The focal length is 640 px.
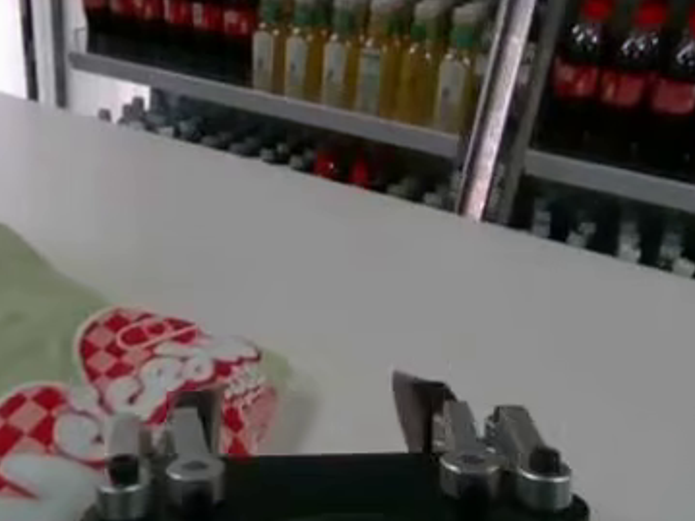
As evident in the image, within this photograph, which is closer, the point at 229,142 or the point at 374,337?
the point at 374,337

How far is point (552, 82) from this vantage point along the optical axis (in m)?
1.05

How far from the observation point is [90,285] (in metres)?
0.42

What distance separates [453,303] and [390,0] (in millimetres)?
803

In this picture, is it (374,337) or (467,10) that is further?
(467,10)

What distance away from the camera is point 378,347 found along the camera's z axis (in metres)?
0.41

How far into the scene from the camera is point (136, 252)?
1.555ft

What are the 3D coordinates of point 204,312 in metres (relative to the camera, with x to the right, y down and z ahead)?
(-0.095, 0.034, 0.416)

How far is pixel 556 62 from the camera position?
1.04 m

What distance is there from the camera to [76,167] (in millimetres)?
600

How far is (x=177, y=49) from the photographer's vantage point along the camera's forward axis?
50.45 inches

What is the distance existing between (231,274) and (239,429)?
0.18m

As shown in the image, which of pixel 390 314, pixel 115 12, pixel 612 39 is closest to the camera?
pixel 390 314

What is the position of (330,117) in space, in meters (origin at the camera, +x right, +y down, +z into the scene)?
(-0.034, -0.258, 1.161)

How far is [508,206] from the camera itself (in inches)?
42.43

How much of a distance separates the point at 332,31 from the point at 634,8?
1.734ft

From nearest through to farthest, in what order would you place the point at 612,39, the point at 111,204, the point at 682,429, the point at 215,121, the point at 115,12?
the point at 682,429 → the point at 111,204 → the point at 612,39 → the point at 115,12 → the point at 215,121

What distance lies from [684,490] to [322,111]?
0.94 metres

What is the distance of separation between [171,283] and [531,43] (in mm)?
710

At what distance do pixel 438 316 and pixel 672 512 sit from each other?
17.9 cm

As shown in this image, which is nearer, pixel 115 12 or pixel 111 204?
pixel 111 204

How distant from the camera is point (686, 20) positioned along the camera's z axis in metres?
1.01

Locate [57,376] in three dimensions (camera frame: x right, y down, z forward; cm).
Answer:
(-14.5, 5.8, 31.0)
